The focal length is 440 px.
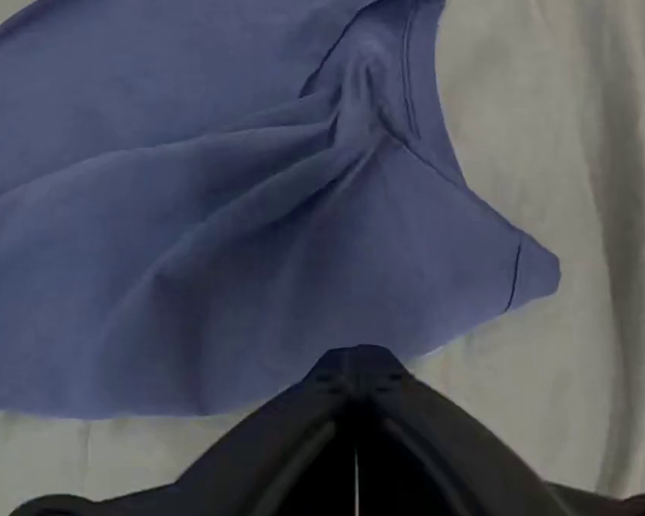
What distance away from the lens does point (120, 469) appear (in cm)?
18.2

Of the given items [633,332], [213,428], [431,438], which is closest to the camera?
[431,438]

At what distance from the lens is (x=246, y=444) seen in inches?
2.97

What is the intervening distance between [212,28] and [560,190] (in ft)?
0.718

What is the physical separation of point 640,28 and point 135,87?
0.299 m

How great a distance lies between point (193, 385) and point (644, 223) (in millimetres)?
202

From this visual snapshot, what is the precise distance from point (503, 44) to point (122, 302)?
0.227 metres

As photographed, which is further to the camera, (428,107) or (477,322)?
(428,107)

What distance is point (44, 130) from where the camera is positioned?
0.846ft

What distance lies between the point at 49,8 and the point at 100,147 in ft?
0.711

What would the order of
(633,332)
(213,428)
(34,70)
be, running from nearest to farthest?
(633,332)
(213,428)
(34,70)

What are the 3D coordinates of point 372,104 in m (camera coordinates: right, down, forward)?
(0.023, -0.070, 0.190)

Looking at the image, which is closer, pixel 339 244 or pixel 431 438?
pixel 431 438

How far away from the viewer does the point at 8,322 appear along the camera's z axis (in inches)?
8.43

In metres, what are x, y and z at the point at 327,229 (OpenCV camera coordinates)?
(0.002, -0.012, 0.180)

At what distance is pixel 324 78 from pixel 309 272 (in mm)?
98

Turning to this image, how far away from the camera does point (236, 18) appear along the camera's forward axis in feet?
0.776

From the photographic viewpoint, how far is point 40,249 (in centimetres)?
21.6

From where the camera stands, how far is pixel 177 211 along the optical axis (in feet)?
0.653

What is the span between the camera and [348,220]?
0.586 feet

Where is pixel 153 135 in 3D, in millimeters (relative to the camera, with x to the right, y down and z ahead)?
(-95, -64, 224)

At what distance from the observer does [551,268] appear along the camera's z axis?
0.153 meters

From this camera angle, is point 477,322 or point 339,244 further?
point 339,244
